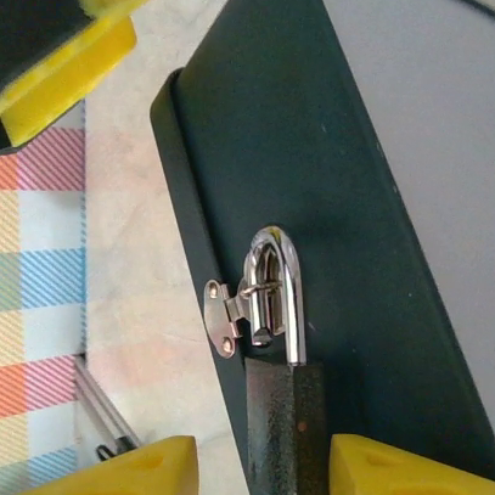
Is the dark blue tin @ (x=358, y=170) left of the robot's gripper in this frame? (yes/no)
No
I'm trying to figure out which is closer to the gripper's fingertips, the small metal hasp @ (x=228, y=315) or the padlock @ (x=286, y=423). Which is it?
The padlock
For reaching the dark blue tin @ (x=358, y=170), does the small metal hasp @ (x=228, y=315) go up or down in the picture?
Up
